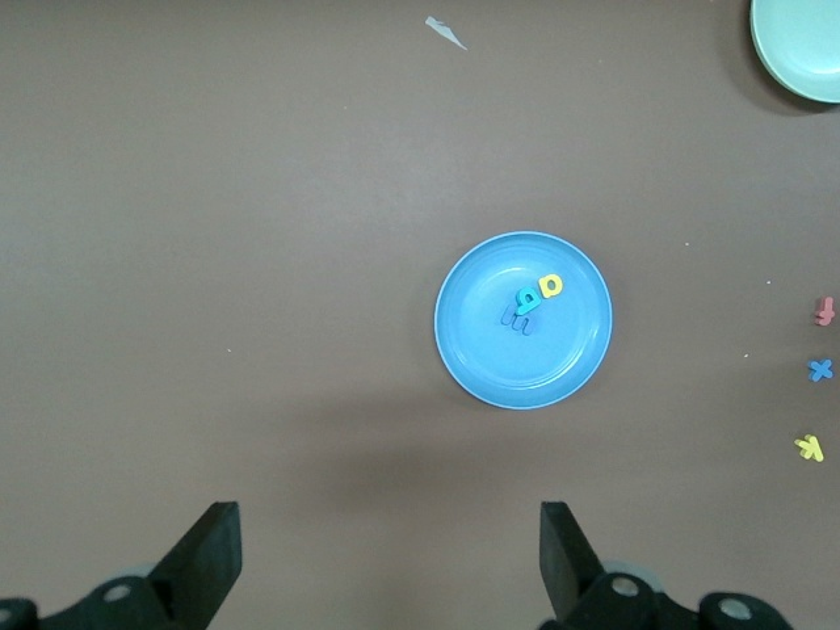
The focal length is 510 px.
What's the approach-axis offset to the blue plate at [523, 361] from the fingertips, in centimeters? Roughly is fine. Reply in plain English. In the pointing direction, the distance still to close between the jaws and the blue plate at [523, 361] is 42 centimeters.
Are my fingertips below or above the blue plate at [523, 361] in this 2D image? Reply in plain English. The fingertips appear below the blue plate at [523, 361] in the 2D image.
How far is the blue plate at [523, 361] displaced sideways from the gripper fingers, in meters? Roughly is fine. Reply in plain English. The TCP must translate sideways to align with the blue plate at [523, 361], by 0.12 meters right.
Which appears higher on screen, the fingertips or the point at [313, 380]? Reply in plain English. In the photo, the point at [313, 380] appears higher than the fingertips.
